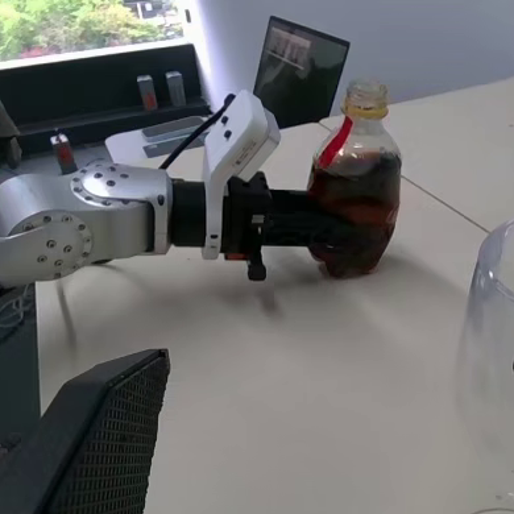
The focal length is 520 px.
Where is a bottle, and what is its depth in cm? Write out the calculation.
Position in the image: (355, 177)
Endpoints: (349, 275), (360, 80)
Span in the image = √((360 − 349)² + (275 − 80)²) = 195 px
Physical span ≈ 15.2 cm
Depth = focal length × physical span / span in the image = 520 × 15.2 / 195 = 40.5 cm
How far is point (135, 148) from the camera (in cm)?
102.6
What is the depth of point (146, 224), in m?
0.379
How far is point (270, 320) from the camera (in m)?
0.412
